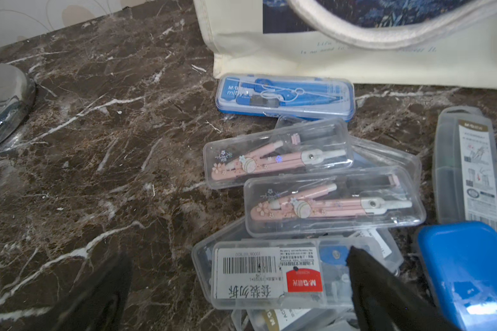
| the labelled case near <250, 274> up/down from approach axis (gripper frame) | 63 mm down |
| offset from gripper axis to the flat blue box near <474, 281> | 159 mm right, then 58 mm down |
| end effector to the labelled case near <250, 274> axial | 35 mm |
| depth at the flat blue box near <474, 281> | 146 mm |
